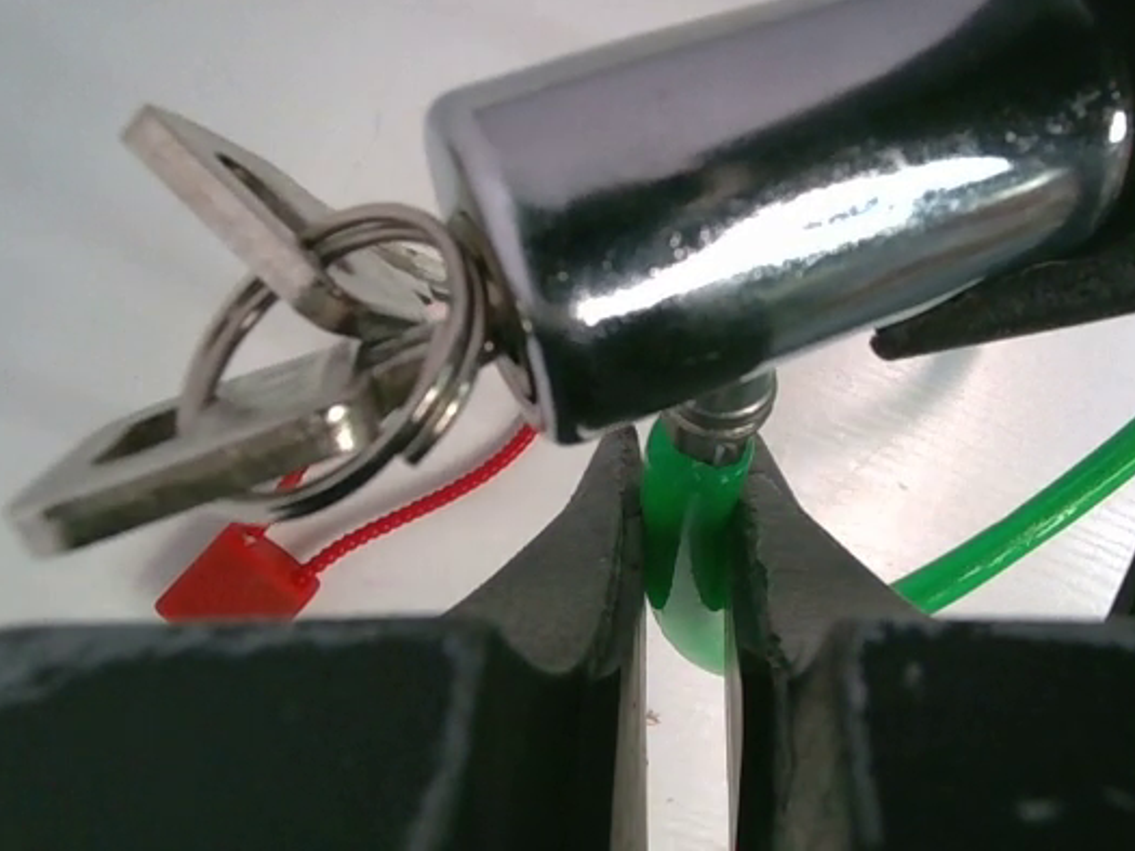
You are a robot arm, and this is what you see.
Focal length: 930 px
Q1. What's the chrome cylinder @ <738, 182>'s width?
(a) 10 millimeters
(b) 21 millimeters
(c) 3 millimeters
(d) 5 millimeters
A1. (b)

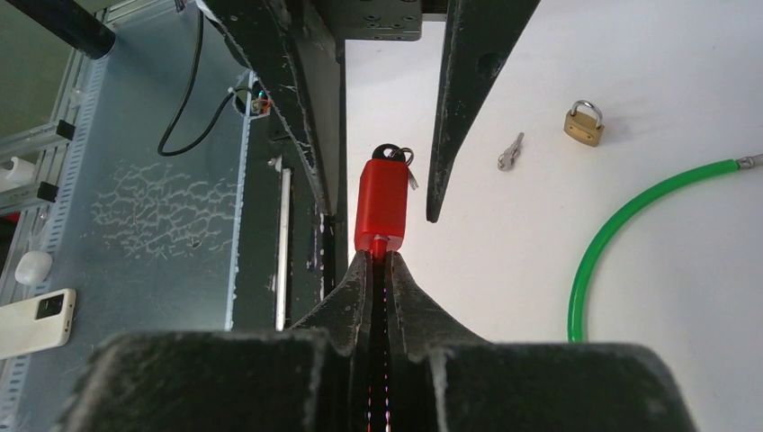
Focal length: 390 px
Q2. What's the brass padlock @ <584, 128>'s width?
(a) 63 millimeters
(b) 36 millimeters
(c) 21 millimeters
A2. (b)

